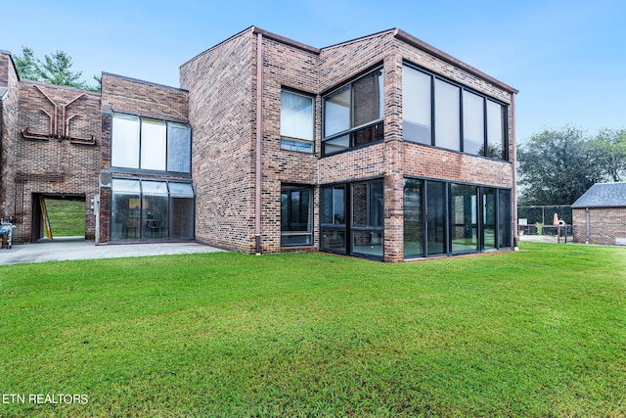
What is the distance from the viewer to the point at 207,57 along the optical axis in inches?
458

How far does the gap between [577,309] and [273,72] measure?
858 cm

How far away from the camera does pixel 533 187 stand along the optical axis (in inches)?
1193

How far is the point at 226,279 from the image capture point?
16.5 ft

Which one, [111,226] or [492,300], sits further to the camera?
[111,226]

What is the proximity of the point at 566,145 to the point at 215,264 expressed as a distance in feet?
117

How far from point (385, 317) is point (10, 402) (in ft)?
9.50

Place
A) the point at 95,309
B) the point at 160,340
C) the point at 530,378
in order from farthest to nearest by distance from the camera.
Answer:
the point at 95,309 > the point at 160,340 > the point at 530,378

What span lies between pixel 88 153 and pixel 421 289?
14472 millimetres

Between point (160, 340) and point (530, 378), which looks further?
point (160, 340)

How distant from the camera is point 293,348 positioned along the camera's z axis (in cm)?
243

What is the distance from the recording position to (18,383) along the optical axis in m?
1.90

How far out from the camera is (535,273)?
18.5 feet

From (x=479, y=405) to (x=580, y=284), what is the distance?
4.45 m

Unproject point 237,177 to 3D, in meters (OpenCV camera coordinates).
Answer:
(-2.30, -0.95, 8.99)

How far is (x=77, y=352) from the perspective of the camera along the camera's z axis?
7.64 feet

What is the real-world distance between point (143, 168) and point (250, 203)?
6.77 meters

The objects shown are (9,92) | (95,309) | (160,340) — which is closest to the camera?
(160,340)

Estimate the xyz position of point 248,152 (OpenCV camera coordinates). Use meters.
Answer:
(-1.81, -1.60, 8.38)

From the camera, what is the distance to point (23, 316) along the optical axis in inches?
123

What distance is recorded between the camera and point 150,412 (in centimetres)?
166

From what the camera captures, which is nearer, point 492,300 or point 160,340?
point 160,340

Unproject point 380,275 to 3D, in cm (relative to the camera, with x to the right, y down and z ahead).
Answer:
(123, 121, 538)
